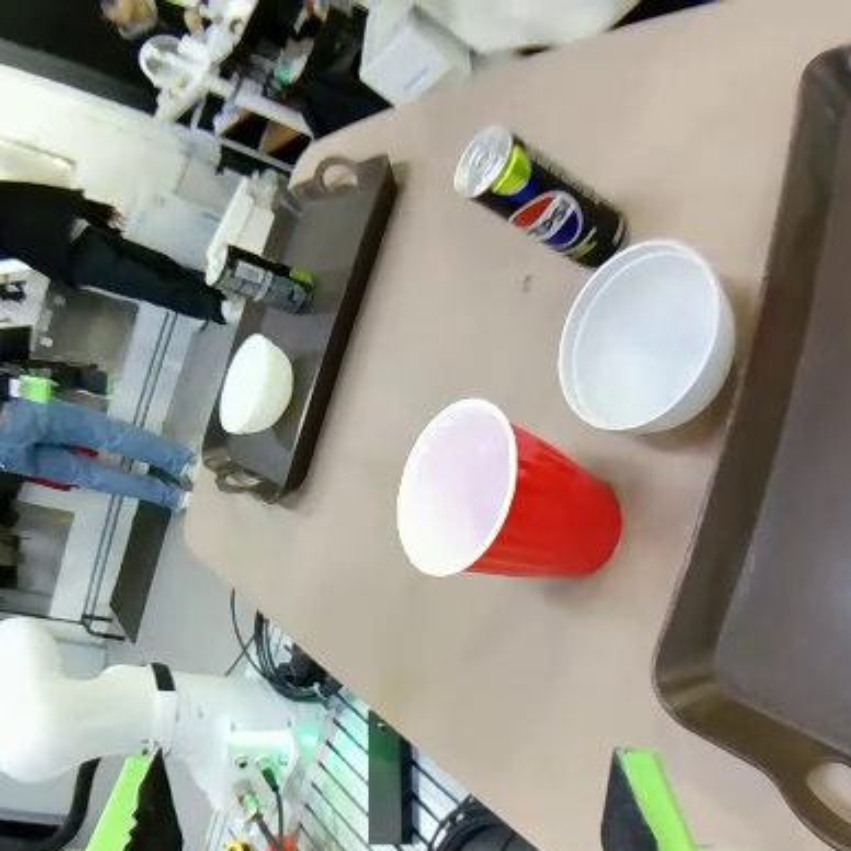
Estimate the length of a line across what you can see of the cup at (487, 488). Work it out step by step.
Real size ~ 12.4 cm
Edge pixels: (400, 488), (608, 488)
Size in pixels = 608 - 400 = 208 px
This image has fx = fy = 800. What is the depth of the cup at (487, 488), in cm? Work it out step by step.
Depth = focal length * real size / size in pixels = 800 * 12.4 / 208 = 47.7 cm
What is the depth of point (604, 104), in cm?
53.1
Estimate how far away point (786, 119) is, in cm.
39.0
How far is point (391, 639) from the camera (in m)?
0.636
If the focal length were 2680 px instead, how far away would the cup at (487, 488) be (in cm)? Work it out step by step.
Depth = focal length * real size / size in pixels = 2680 * 12.4 / 208 = 159.8 cm
